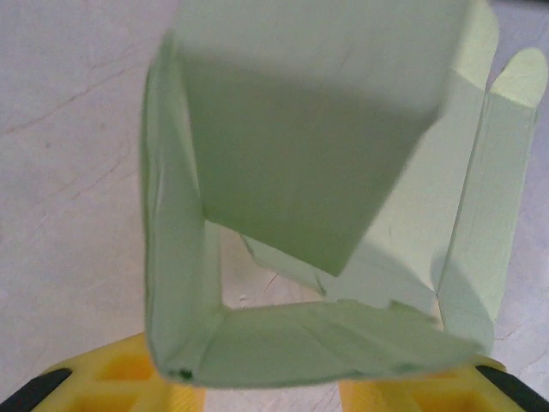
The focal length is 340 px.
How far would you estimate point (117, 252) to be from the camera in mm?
130

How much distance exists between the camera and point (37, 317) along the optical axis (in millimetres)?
116

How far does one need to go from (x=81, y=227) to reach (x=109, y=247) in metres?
0.013

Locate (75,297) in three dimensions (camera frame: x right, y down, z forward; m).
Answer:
(-0.071, 0.033, 0.122)

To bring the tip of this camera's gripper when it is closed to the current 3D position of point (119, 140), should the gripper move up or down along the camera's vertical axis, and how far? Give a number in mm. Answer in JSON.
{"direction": "up", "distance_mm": 63}

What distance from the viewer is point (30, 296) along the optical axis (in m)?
0.116

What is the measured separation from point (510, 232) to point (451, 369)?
0.698ft

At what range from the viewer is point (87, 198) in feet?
0.423

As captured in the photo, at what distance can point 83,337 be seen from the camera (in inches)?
4.76

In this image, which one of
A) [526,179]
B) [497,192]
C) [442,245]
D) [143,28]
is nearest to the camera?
[143,28]

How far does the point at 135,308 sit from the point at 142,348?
0.064 meters

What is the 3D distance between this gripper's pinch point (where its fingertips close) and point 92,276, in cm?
7.5

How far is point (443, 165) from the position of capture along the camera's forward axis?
0.711ft

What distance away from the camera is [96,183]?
0.131 meters

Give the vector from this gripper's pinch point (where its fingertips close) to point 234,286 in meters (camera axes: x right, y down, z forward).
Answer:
(-0.016, -0.001, 0.054)

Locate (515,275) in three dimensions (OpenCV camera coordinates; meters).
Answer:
(0.170, 0.047, 0.231)

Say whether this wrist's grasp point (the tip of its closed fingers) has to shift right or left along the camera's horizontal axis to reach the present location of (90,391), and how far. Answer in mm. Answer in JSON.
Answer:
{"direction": "left", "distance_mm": 32}

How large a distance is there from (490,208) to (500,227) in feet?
0.049

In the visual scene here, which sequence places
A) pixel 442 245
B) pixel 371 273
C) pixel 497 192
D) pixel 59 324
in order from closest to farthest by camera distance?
pixel 59 324
pixel 371 273
pixel 442 245
pixel 497 192

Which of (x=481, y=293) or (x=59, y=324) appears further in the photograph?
(x=481, y=293)

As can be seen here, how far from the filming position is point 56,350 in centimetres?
11.7

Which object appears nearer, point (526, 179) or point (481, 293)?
point (481, 293)

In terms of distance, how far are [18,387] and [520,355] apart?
27.3cm

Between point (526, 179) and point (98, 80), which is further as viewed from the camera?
point (526, 179)

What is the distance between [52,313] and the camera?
0.388 ft

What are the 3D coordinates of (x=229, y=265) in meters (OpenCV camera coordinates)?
(-0.018, 0.026, 0.148)

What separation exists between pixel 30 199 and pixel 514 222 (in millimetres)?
282
